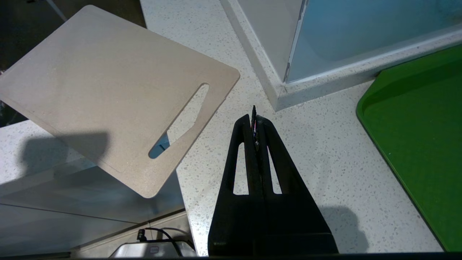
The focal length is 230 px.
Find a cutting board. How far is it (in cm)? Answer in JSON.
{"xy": [103, 85], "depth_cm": 38.9}
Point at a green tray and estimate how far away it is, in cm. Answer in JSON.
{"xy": [409, 105], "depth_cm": 34.5}
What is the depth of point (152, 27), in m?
0.446
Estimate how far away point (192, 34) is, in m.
0.437
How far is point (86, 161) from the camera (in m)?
0.359
